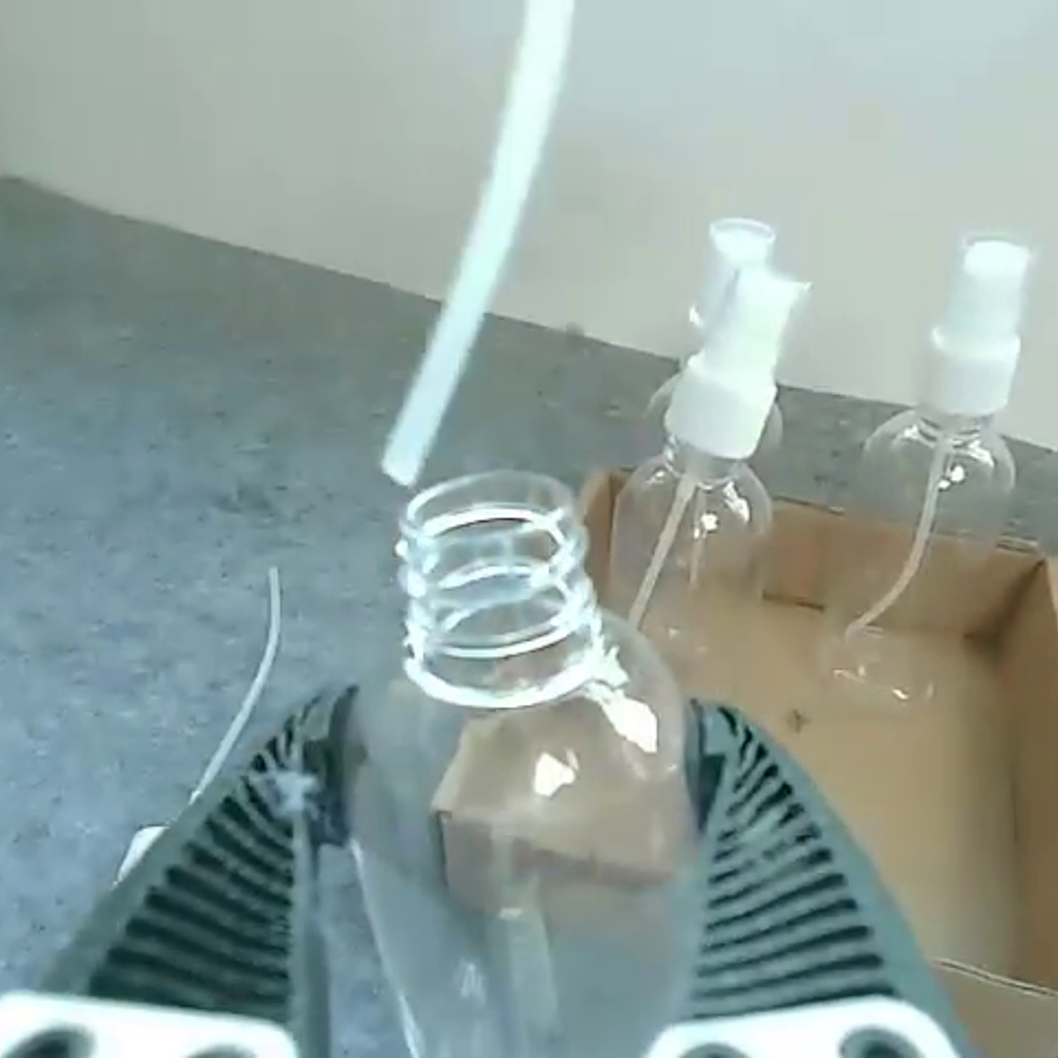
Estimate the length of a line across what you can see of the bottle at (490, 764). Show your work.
Physical span: about 3.6 cm
Opposite edges: (351, 764), (682, 764)
Span in the image = 682 - 351 = 331 px
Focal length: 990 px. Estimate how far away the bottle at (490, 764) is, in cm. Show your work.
Distance = focal length * physical span / span in the image = 990 * 3.6 / 331 = 10.8 cm
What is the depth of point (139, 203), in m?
0.627
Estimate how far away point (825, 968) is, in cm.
8.1
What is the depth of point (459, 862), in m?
0.107
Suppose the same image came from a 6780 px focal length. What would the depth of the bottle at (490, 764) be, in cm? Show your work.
Distance = focal length * physical span / span in the image = 6780 * 3.6 / 331 = 73.7 cm
